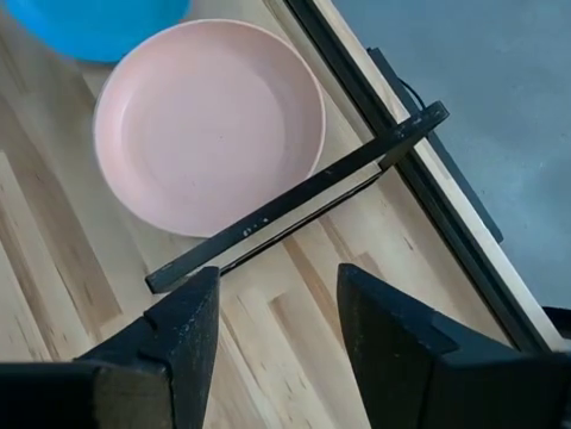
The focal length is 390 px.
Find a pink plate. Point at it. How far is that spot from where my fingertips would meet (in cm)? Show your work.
Where the fingertips would meet: pixel (279, 281), depth ≈ 10.9 cm
Pink plate: pixel (209, 124), depth ≈ 34.9 cm
Forward = object depth − fingertip depth = 34.9 − 10.9 = 24.0 cm
Right of the fingertips ≈ -3.9 cm
Down from the fingertips ≈ -10.0 cm
Total distance = √(forward² + right² + down²) = √(24.0² + (-3.9)² + (-10.0)²) = 26.3 cm
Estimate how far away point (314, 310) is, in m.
0.382
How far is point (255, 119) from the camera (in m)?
0.345
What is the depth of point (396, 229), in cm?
38.8
